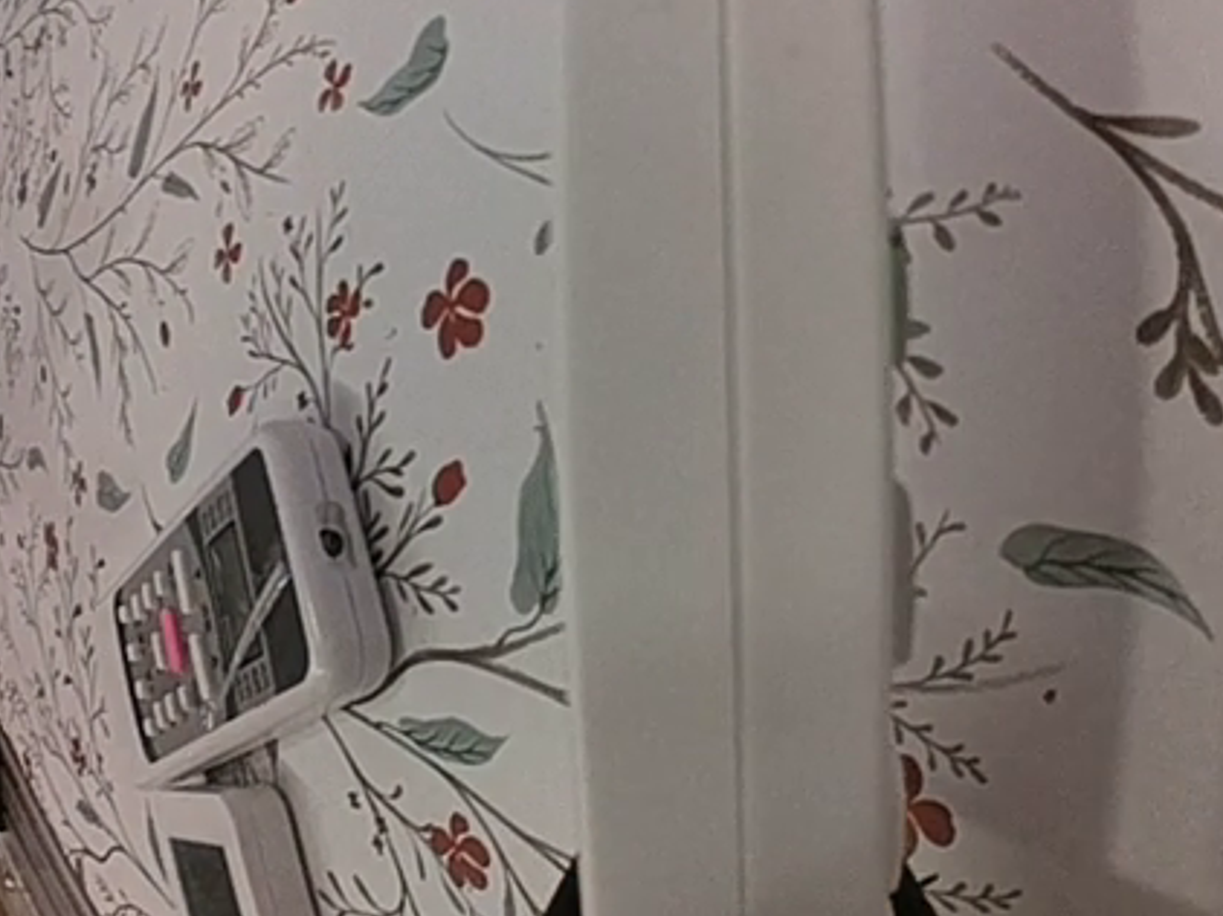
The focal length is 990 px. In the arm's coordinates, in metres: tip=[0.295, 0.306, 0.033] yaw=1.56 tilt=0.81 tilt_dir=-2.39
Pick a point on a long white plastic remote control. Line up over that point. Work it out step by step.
Long white plastic remote control: at (247, 613)
Going straight down, the gripper lands at: (856, 794)
Error right in the picture ~ -0.119 m
Error up in the picture ~ 0.014 m
Picture right, in the arm's axes = (cos(yaw), sin(yaw)) = (cos(1.56), sin(1.56)) = (0.011, 1.000)
Picture up, in the arm's axes = (-sin(yaw), cos(yaw)) = (-1.000, 0.011)
Move = error right * picture right + error up * picture up = -0.119 * (0.011, 1.000) + 0.014 * (-1.000, 0.011) = (-0.015, -0.119) m
Target = tip + move = (0.295, 0.306) + (-0.015, -0.119) = (0.280, 0.187) m
Distance to move = sqrt((-0.015)**2 + (-0.119)**2) = 0.120 m
Already lined up (within 0.02 m)? 0.120 >= 0.02, so no
